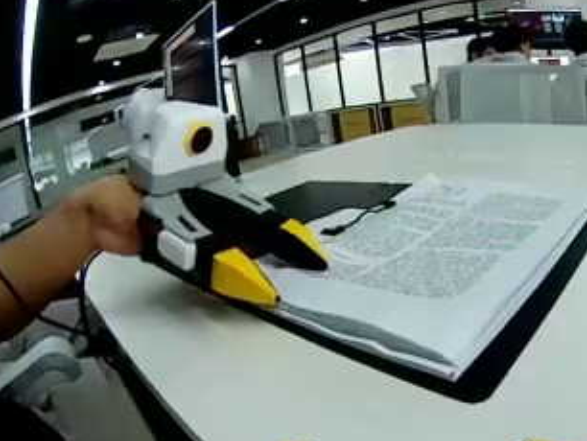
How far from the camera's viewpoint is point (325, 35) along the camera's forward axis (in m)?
5.86

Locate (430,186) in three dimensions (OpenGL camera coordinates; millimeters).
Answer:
(156, 41, -445)

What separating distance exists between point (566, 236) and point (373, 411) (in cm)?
21.6

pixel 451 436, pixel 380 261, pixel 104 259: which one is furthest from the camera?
pixel 104 259

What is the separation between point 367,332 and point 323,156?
2.743 feet

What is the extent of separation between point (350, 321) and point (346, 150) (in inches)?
34.59

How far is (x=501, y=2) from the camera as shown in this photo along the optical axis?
4546 millimetres

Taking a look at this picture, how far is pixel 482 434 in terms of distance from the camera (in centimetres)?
12.7

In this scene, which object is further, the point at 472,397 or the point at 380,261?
the point at 380,261

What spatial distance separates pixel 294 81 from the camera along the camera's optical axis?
6196 millimetres

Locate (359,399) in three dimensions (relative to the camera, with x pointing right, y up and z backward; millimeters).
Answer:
(27, -82, -169)

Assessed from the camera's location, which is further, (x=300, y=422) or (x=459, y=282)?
(x=459, y=282)

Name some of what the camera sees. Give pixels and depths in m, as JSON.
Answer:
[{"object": "document", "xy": [442, 257], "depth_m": 0.264}, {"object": "black cover", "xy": [524, 323], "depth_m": 0.186}]

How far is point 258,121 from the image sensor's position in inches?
249.88

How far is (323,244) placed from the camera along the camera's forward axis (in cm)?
35.5

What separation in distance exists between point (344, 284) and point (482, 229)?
12.8 cm

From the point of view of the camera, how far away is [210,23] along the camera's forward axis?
757mm

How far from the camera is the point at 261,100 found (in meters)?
6.30
